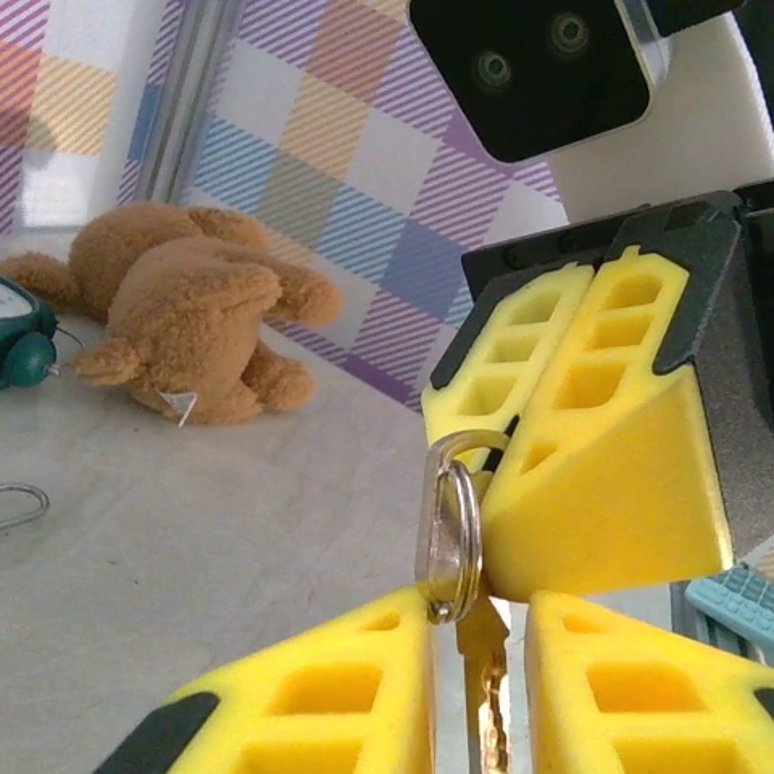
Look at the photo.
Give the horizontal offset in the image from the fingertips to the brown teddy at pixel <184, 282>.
I'd say 19.7 cm to the left.
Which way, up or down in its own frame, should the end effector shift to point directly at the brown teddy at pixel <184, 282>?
Move the gripper down.
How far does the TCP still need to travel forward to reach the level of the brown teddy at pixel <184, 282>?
That'd be 34.4 cm.
